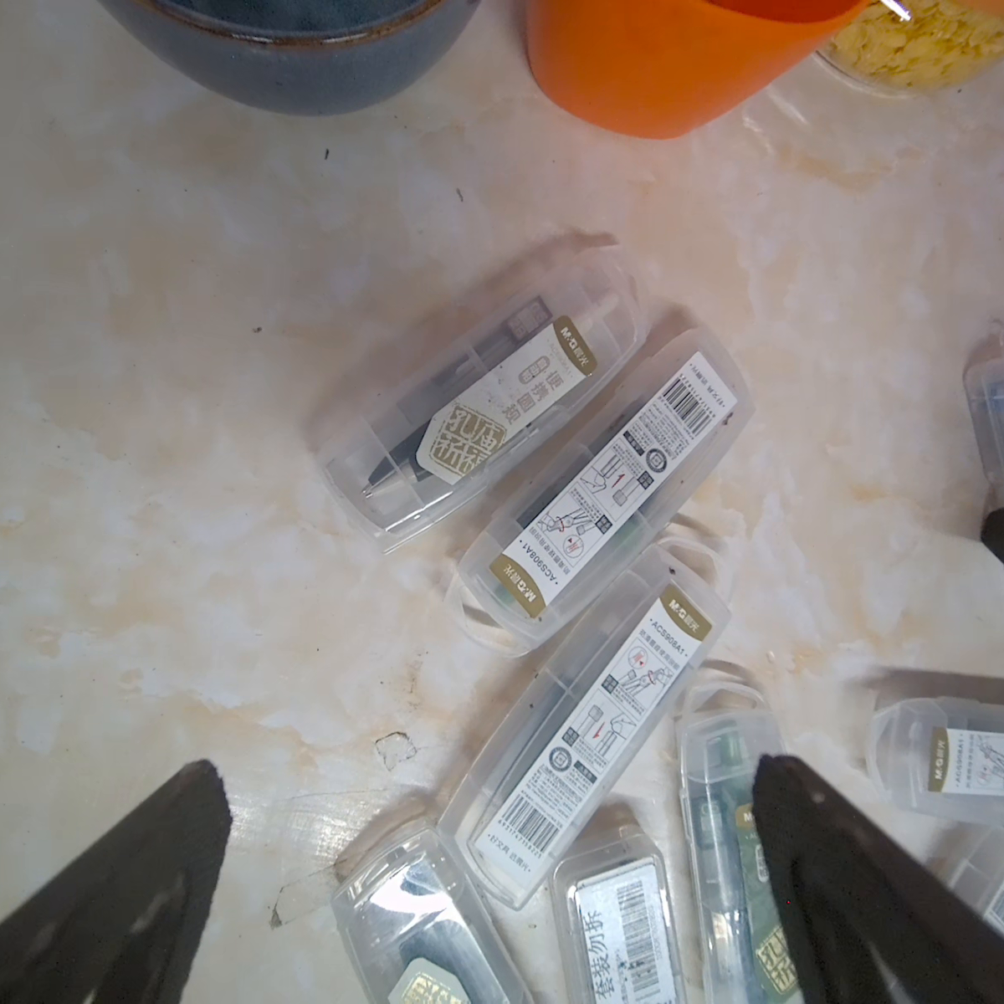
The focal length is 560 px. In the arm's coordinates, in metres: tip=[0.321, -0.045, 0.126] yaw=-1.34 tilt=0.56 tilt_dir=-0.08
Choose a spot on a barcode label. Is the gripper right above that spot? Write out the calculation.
Barcode label: pixel (631, 974)
Going straight down, the gripper lands at: (425, 647)
Error right in the image ≈ 0.074 m
Error up in the image ≈ -0.111 m
Image right, in the arm's axes = (cos(yaw), sin(yaw)) = (cos(-1.34), sin(-1.34)) = (0.229, -0.973)
Image up, in the arm's axes = (-sin(yaw), cos(yaw)) = (0.973, 0.229)
Move = error right × image right + error up × image up = 0.074 × (0.229, -0.973) + (-0.111) × (0.973, 0.229) = (-0.091, -0.097) m
Goal = tip + move = (0.321, -0.045) + (-0.091, -0.097) = (0.230, -0.142) m
Distance to move = √((-0.091)² + (-0.097)²) = 0.133 m
Lined up (within 0.02 m)? 0.133 ≥ 0.02, so no
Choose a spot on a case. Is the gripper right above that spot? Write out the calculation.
Case: pixel (447, 430)
Going straight down, the gripper lands at: (425, 647)
Error right in the image ≈ 0.005 m
Error up in the image ≈ 0.073 m
Image right, in the arm's axes = (cos(yaw), sin(yaw)) = (cos(-1.34), sin(-1.34)) = (0.229, -0.973)
Image up, in the arm's axes = (-sin(yaw), cos(yaw)) = (0.973, 0.229)
Move = error right × image right + error up × image up = 0.005 × (0.229, -0.973) + 0.073 × (0.973, 0.229) = (0.072, 0.012) m
Goal = tip + move = (0.321, -0.045) + (0.072, 0.012) = (0.393, -0.033) m
Distance to move = √(0.072² + 0.012²) = 0.073 m
Lined up (within 0.02 m)? 0.073 ≥ 0.02, so no
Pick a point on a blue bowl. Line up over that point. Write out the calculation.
Blue bowl: pixel (319, 57)
Going straight down, the gripper lands at: (425, 647)
Error right in the image ≈ -0.034 m
Error up in the image ≈ 0.156 m
Image right, in the arm's axes = (cos(yaw), sin(yaw)) = (cos(-1.34), sin(-1.34)) = (0.229, -0.973)
Image up, in the arm's axes = (-sin(yaw), cos(yaw)) = (0.973, 0.229)
Move = error right × image right + error up × image up = -0.034 × (0.229, -0.973) + 0.156 × (0.973, 0.229) = (0.144, 0.069) m
Goal = tip + move = (0.321, -0.045) + (0.144, 0.069) = (0.465, 0.024) m
Distance to move = √(0.144² + 0.069²) = 0.160 m
Lined up already (within 0.02 m)? 0.160 ≥ 0.02, so no
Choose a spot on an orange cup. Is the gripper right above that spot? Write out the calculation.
Orange cup: pixel (647, 68)
Going straight down, the gripper lands at: (425, 647)
Error right in the image ≈ 0.064 m
Error up in the image ≈ 0.178 m
Image right, in the arm's axes = (cos(yaw), sin(yaw)) = (cos(-1.34), sin(-1.34)) = (0.229, -0.973)
Image up, in the arm's axes = (-sin(yaw), cos(yaw)) = (0.973, 0.229)
Move = error right × image right + error up × image up = 0.064 × (0.229, -0.973) + 0.178 × (0.973, 0.229) = (0.188, -0.022) m
Goal = tip + move = (0.321, -0.045) + (0.188, -0.022) = (0.509, -0.067) m
Distance to move = √(0.188² + (-0.022)²) = 0.189 m
Lined up (within 0.02 m)? 0.189 ≥ 0.02, so no
